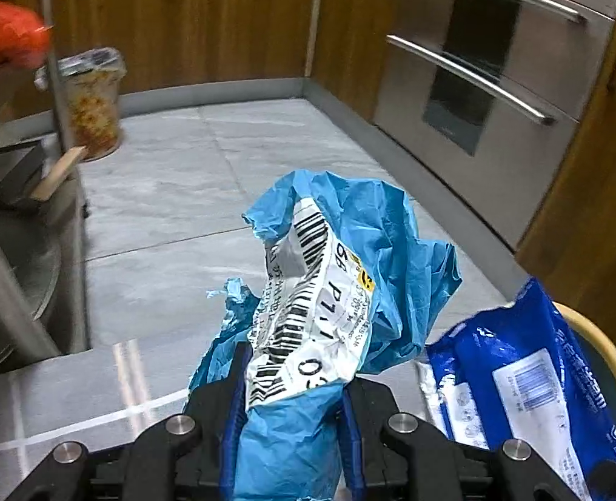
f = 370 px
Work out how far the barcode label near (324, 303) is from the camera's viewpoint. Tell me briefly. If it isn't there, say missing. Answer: From where the picture was taken, the barcode label near (324, 303) is about 96 millimetres away.
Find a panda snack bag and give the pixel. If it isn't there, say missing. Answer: missing
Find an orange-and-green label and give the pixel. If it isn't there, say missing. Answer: missing
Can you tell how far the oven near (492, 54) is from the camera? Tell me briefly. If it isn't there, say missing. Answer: Along the camera's viewing axis, the oven near (492, 54) is 631 millimetres out.
